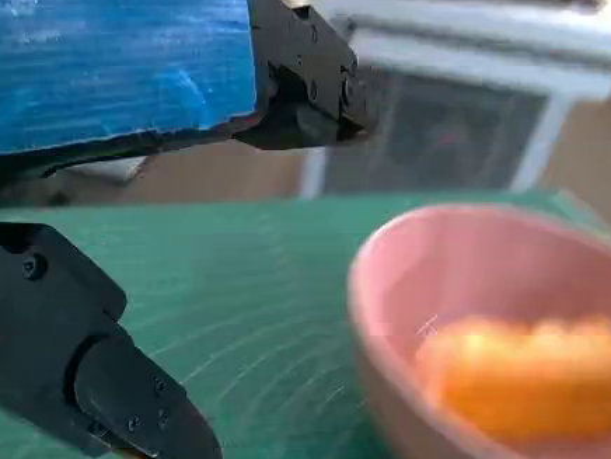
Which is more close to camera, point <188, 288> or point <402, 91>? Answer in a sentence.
That's point <188, 288>.

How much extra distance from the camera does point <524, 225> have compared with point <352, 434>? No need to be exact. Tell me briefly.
Around 0.05 m, I think.

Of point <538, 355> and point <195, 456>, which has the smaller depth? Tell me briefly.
point <195, 456>

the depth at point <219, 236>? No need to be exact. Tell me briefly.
Roughly 0.46 m from the viewpoint.

